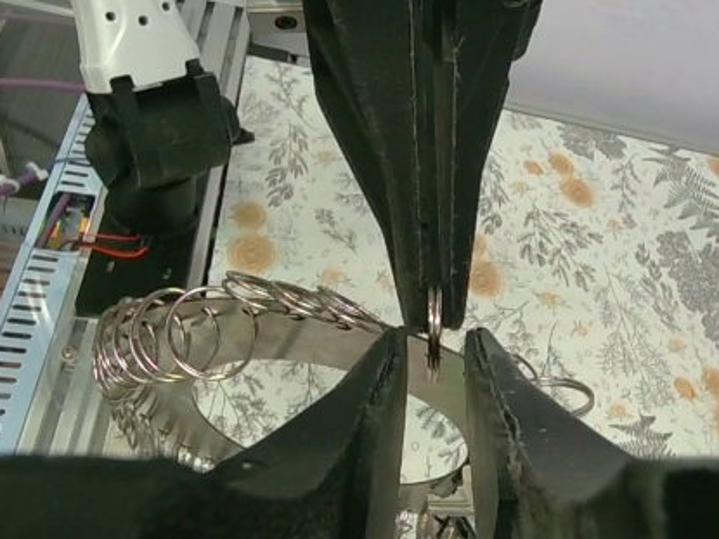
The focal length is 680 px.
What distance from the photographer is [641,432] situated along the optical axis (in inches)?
21.57

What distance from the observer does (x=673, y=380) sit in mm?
587

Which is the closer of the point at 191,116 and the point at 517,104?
the point at 191,116

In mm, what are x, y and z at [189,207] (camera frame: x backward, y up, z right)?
(-537, 48, -128)

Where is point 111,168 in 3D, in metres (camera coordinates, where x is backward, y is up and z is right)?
(-0.458, 0.065, -0.159)

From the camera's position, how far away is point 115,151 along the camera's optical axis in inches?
17.63

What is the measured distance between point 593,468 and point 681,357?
0.60 metres

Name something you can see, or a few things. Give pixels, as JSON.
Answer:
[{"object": "keyring", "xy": [432, 309]}]

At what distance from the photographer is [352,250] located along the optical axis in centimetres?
59.3

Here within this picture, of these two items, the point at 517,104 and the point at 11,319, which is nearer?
the point at 11,319

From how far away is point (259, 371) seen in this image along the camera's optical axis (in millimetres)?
509

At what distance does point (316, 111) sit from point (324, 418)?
0.62m

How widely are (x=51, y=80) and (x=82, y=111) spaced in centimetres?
6.2

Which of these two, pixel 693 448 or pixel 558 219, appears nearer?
pixel 693 448

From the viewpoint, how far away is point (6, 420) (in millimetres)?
454

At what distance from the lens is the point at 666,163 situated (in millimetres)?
773

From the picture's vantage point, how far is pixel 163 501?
0.116 feet

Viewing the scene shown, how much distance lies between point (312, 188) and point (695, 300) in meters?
0.40
